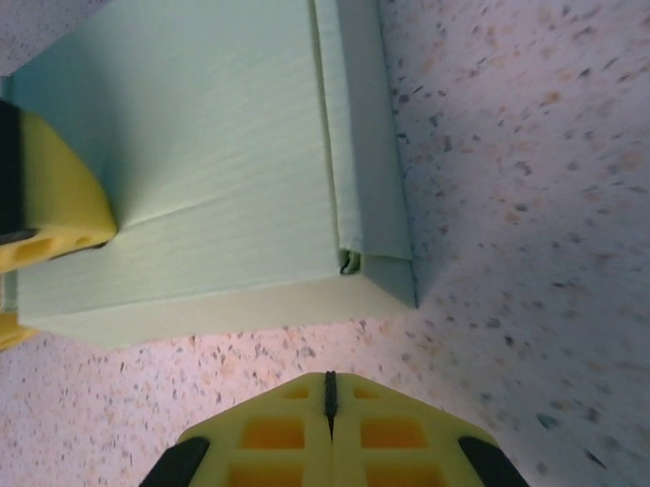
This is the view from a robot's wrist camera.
viewer distance to the surface at (x=432, y=158)	118 millimeters
viewer distance to the surface at (x=548, y=120)	103 millimeters
viewer distance to the surface at (x=333, y=352)	128 millimeters
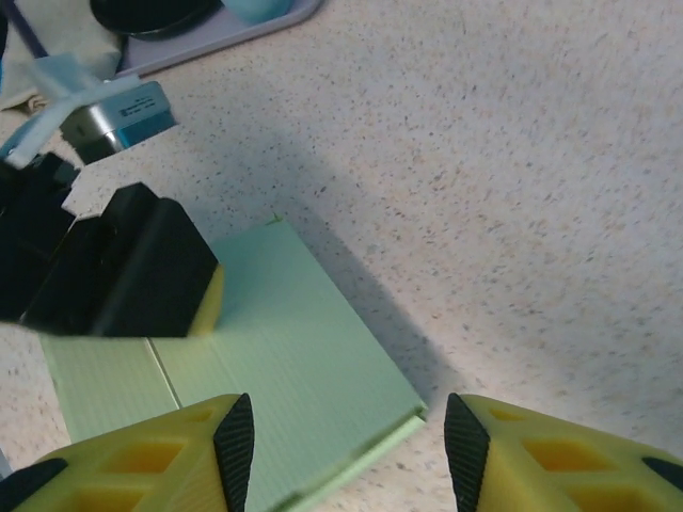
viewer distance to the surface at (x=464, y=370)	251 millimeters
viewer distance to the surface at (x=647, y=381)	228 millimeters
viewer distance to the surface at (x=501, y=428)	71 millimeters
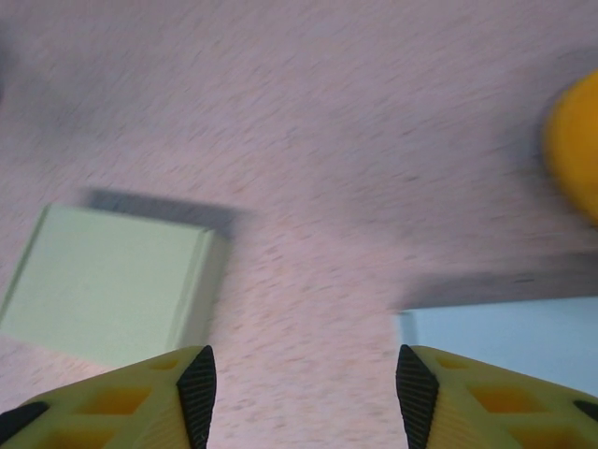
viewer distance to the surface at (x=349, y=200)	283 millimeters
viewer distance to the surface at (x=309, y=14)	347 millimeters
viewer distance to the surface at (x=13, y=107)	395 millimeters
